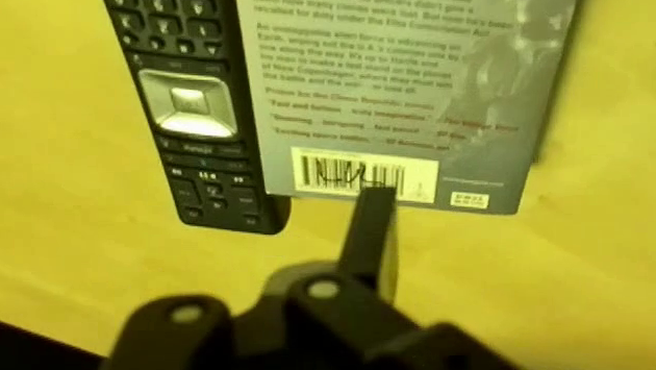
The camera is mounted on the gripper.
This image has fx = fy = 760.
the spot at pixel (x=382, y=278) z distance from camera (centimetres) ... 13.4
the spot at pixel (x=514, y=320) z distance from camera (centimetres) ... 45.2
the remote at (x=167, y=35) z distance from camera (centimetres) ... 27.4
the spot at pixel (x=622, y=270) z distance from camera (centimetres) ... 38.6
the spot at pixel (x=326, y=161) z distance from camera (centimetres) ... 31.3
